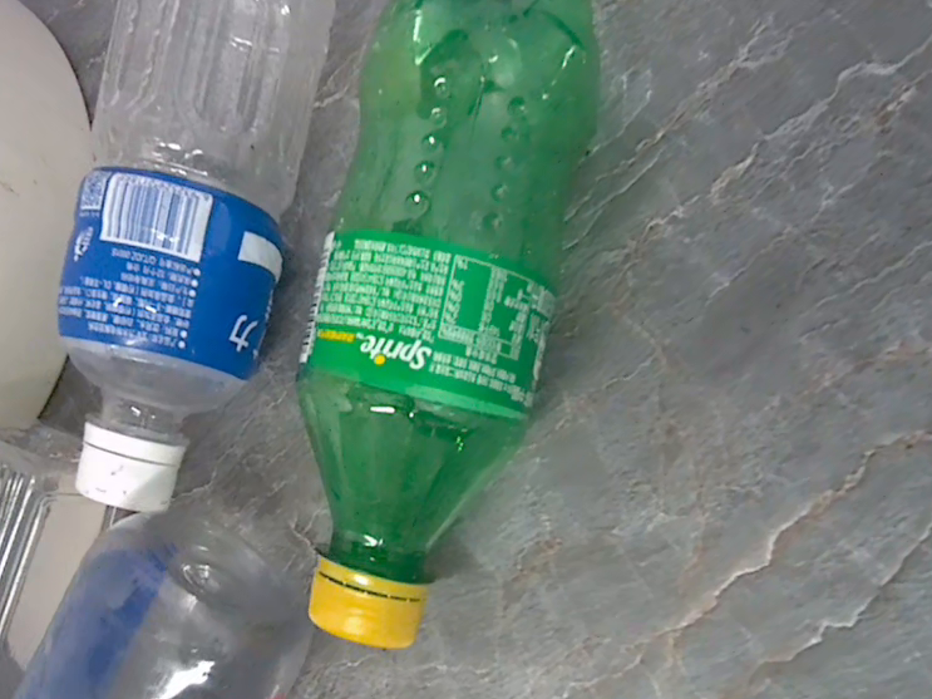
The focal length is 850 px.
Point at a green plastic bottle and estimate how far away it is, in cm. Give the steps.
Pixel: (434, 311)
Edge pixels: (323, 272), (548, 322)
Apparent size = √((548 − 323)² + (322 − 272)²) = 230 px
Real size ≈ 5.6 cm
Depth = focal length × real size ÷ apparent size = 850 × 5.6 ÷ 230 = 20.7 cm
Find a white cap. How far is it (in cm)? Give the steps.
Pixel: (124, 463)
Edge pixels: (79, 458), (175, 482)
Apparent size = √((175 − 79)² + (482 − 458)²) = 99 px
Real size ≈ 3.0 cm
Depth = focal length × real size ÷ apparent size = 850 × 3.0 ÷ 99 = 25.8 cm
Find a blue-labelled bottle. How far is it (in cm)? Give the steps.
Pixel: (216, 55)
Edge pixels: (82, 188), (278, 227)
Apparent size = √((278 − 82)² + (227 − 188)²) = 200 px
Real size ≈ 5.6 cm
Depth = focal length × real size ÷ apparent size = 850 × 5.6 ÷ 200 = 23.8 cm
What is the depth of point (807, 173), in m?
0.212
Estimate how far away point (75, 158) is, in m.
0.319
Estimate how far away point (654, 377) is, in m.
0.225
